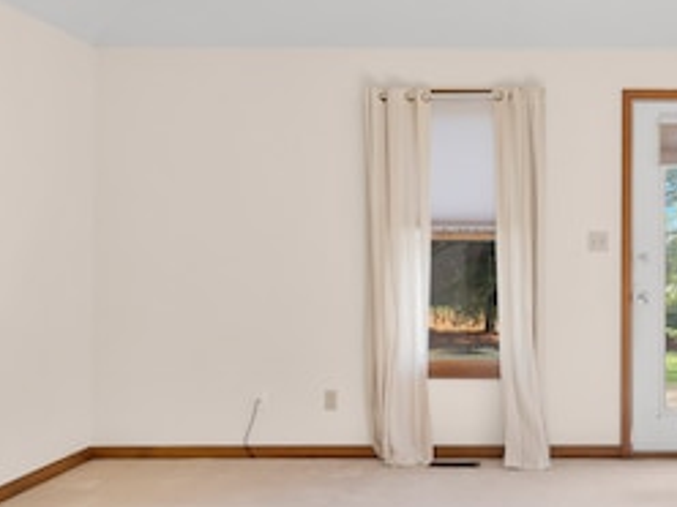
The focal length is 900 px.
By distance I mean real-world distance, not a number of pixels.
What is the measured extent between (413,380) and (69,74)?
2.64 meters

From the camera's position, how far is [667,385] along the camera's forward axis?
5.23m

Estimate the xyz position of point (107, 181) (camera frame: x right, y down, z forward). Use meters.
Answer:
(-1.35, -0.43, 5.83)

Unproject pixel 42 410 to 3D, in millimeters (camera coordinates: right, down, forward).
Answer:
(-1564, 860, 5263)

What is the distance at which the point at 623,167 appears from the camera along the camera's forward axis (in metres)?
5.24

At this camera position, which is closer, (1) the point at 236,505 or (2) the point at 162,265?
(1) the point at 236,505

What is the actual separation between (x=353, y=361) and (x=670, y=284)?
1.98m

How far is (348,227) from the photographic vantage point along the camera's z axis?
18.2ft

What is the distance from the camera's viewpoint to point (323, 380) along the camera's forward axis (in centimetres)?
556

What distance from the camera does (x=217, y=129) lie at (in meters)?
5.71

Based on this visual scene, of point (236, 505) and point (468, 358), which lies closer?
point (236, 505)

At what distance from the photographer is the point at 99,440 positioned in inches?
228

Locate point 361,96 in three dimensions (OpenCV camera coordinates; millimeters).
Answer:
(164, -945, 5547)

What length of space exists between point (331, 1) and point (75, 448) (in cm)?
300

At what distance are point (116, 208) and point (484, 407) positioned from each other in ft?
8.33

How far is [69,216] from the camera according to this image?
18.2 ft

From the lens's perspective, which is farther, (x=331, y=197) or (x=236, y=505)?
(x=331, y=197)

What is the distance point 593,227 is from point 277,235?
1919 millimetres

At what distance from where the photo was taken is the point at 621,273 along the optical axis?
5.25 meters

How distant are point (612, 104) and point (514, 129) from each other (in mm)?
623

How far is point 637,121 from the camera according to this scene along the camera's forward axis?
17.2 feet
